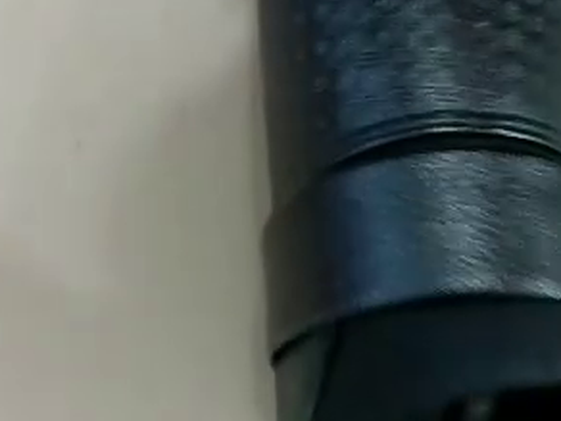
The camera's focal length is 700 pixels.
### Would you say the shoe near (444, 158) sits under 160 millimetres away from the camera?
Yes.

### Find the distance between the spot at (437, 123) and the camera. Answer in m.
Its depth is about 0.115 metres.

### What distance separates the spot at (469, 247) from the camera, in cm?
10.7 centimetres or so.

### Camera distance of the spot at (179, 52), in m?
Maybe 0.170 metres.

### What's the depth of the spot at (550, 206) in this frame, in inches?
Its depth is about 4.4 inches.

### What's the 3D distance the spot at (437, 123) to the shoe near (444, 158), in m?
~0.006 metres

